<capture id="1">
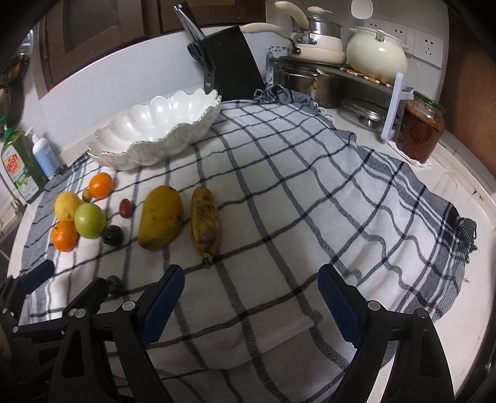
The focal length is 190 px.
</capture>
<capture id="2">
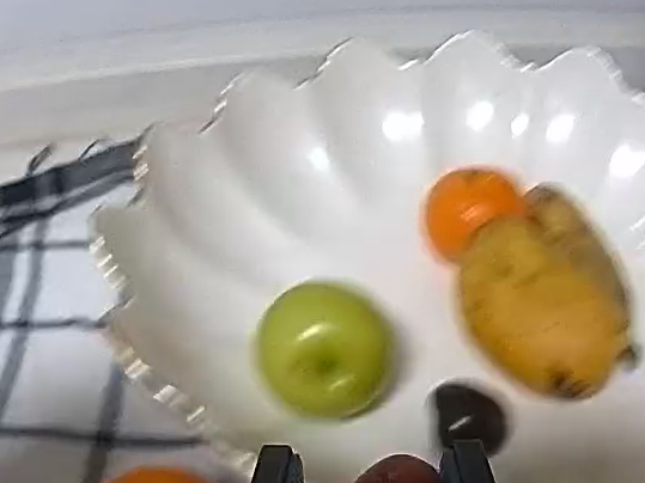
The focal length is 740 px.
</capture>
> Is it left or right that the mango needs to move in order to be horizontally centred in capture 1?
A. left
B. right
B
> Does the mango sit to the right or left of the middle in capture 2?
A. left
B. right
B
